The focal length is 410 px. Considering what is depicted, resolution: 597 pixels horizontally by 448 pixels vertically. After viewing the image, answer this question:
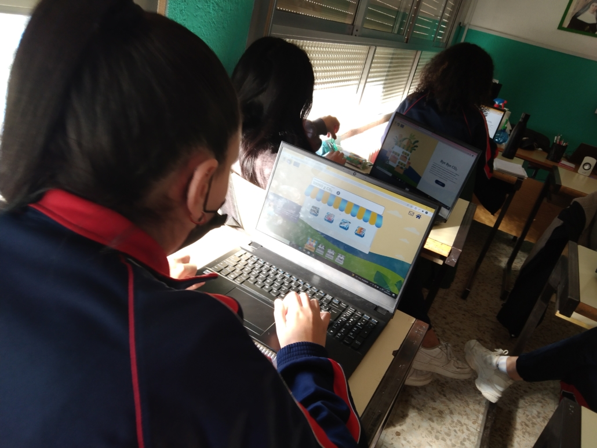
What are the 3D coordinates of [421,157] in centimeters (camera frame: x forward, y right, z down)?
(170, 51, -27)

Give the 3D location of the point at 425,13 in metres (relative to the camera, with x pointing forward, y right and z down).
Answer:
(3.66, 1.13, -1.88)

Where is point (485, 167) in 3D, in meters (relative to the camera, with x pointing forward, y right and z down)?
(2.08, 0.95, -0.29)

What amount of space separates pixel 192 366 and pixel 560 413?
96 centimetres

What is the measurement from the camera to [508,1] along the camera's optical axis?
449 centimetres

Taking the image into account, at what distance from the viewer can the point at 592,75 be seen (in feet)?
14.1

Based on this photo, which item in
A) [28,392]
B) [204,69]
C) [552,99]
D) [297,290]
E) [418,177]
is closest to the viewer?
[28,392]

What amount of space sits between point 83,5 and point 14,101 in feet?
0.43

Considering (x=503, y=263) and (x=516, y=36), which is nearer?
(x=503, y=263)

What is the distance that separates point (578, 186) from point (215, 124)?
10.1 ft

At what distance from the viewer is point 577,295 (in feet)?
4.53

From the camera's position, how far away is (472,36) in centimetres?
486

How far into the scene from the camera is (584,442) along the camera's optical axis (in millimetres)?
894

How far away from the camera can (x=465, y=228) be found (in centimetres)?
173

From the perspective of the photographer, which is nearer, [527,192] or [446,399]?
[446,399]

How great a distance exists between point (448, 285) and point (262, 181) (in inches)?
45.8

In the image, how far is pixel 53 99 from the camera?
1.46 ft

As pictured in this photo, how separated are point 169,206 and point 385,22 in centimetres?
287

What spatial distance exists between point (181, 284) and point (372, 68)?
284cm

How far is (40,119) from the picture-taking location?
1.49 feet

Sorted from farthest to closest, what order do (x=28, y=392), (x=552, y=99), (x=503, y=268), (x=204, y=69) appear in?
1. (x=552, y=99)
2. (x=503, y=268)
3. (x=204, y=69)
4. (x=28, y=392)

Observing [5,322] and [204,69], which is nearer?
[5,322]

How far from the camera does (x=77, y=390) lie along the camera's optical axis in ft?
1.35
